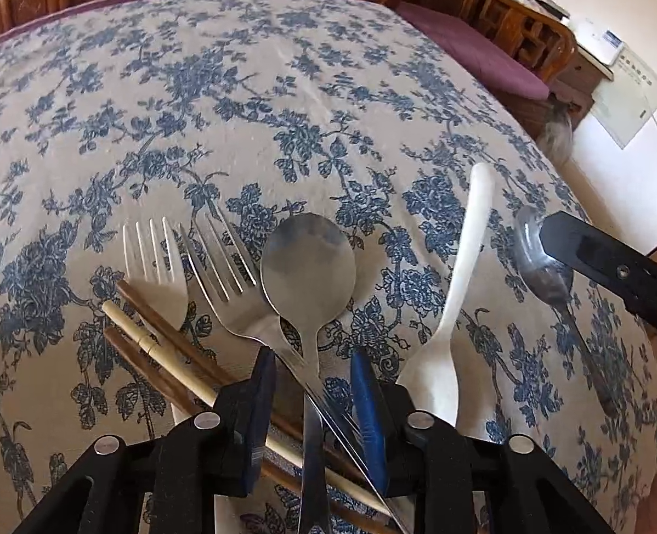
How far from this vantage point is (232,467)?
65mm

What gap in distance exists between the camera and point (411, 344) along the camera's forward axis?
150 millimetres

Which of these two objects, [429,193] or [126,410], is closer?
[126,410]

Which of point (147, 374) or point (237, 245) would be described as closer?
point (147, 374)

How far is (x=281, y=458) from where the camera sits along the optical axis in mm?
113

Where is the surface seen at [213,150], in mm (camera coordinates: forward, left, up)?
(181, 67, 69)

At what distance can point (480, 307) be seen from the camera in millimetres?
170

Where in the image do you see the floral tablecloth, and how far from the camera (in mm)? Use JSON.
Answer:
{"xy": [204, 92], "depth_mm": 210}

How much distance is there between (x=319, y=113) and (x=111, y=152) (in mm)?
142

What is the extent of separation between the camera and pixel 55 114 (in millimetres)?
172

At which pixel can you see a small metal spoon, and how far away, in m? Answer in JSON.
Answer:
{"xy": [542, 257], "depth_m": 0.120}

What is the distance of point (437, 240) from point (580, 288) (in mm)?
135

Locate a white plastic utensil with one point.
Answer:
(468, 273)

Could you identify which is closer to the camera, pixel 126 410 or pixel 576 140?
pixel 126 410

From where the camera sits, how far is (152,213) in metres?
0.15

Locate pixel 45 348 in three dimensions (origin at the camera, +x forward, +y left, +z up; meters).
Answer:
(0.105, 0.122, -0.035)

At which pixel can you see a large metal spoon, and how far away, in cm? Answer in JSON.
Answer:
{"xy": [309, 268], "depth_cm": 14.8}

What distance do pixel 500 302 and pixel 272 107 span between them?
19.3 cm

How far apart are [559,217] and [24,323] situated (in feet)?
0.77

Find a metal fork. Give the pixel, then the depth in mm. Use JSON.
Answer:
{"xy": [226, 268], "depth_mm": 147}

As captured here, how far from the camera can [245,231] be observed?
0.521ft

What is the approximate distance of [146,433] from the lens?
10.3 cm

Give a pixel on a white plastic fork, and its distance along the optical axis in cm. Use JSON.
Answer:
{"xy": [155, 262], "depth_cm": 13.9}
